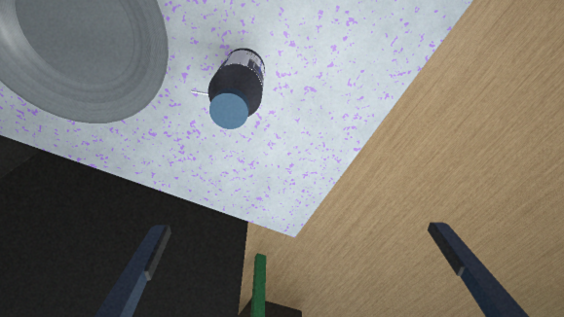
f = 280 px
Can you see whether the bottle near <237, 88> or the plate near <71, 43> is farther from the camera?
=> I think the plate.
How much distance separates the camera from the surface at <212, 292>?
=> Maybe 63.7 centimeters.
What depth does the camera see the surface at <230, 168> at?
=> About 40.1 centimeters from the camera.
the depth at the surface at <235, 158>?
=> Looks like 39.2 centimeters.
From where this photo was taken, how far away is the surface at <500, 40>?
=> The camera is 112.8 centimeters from the surface at <500, 40>.
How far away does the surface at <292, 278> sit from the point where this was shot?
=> Maybe 191.3 centimeters.
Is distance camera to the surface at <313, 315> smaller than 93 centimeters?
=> Nope
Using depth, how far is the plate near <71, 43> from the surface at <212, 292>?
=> 55.5 centimeters
